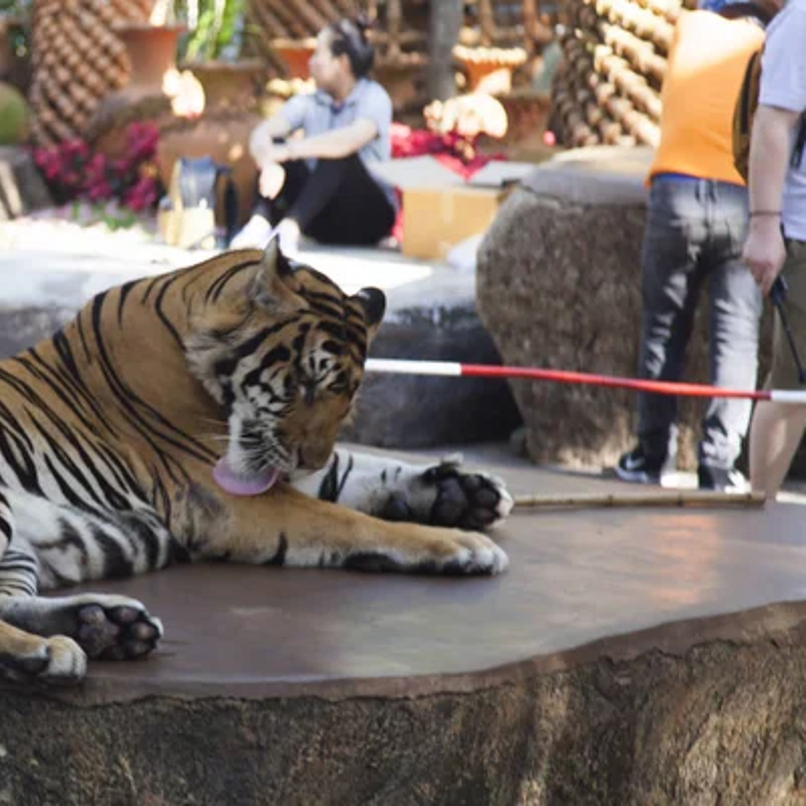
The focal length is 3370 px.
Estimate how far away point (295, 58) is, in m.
24.344
